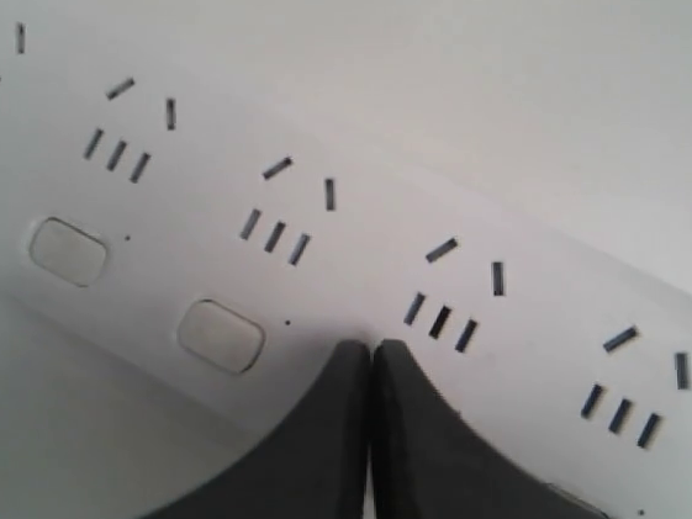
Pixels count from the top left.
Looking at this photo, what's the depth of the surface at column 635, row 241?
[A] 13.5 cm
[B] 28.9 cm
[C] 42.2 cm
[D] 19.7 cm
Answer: A
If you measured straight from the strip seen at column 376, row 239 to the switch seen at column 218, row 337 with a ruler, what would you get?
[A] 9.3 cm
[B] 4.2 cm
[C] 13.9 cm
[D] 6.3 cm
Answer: B
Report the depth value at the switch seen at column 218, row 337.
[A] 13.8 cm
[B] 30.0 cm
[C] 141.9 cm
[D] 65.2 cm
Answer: A
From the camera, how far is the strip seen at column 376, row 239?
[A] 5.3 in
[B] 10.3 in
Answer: A
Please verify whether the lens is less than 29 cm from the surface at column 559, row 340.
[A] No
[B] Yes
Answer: B
